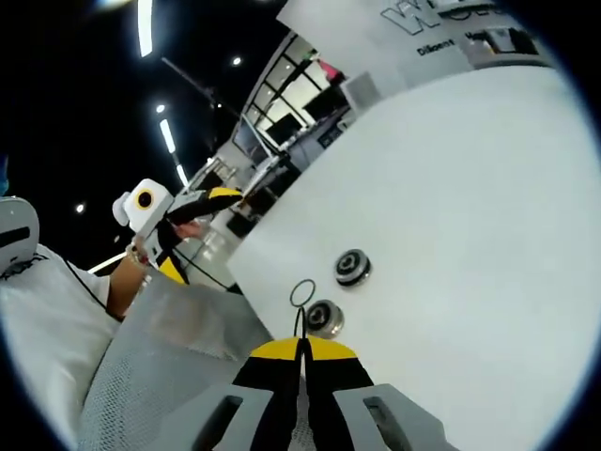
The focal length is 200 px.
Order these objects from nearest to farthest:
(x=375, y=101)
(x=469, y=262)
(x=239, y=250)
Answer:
(x=469, y=262) → (x=239, y=250) → (x=375, y=101)

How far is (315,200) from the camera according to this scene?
18.25 inches

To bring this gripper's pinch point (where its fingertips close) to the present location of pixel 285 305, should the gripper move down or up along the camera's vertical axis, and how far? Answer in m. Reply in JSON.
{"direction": "down", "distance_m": 0.033}

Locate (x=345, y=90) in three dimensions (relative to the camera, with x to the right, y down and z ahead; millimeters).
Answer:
(338, -1195, 1251)

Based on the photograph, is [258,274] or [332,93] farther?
[332,93]

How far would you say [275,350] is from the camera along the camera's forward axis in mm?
82

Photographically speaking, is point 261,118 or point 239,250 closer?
point 239,250

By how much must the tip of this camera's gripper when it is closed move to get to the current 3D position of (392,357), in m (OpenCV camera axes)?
(0.067, 0.033, 0.002)

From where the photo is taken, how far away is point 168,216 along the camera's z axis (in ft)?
0.80

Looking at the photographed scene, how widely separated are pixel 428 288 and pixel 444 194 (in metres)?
0.13

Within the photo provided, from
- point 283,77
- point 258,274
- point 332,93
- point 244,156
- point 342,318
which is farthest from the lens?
point 244,156

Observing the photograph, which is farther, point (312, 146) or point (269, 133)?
point (269, 133)

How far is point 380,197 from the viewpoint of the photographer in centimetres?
28.7

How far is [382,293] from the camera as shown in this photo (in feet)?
0.58

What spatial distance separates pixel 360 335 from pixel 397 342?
0.127ft

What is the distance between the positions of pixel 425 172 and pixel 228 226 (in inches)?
153.42

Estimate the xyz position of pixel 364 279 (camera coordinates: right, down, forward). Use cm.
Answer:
(6.6, 4.4, 20.4)

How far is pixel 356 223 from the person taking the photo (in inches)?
11.35

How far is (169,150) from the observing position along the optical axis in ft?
9.36

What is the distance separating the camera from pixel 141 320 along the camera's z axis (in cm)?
20.1

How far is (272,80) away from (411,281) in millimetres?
4214

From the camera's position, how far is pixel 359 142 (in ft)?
1.85

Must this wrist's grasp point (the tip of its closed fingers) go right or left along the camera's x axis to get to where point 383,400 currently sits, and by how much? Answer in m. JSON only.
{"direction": "right", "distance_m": 0.022}

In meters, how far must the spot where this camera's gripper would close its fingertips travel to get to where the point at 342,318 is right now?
0.07

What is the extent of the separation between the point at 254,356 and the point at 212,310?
0.29 metres

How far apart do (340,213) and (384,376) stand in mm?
270

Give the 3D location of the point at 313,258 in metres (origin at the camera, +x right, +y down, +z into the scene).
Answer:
(0.015, 0.031, 0.305)
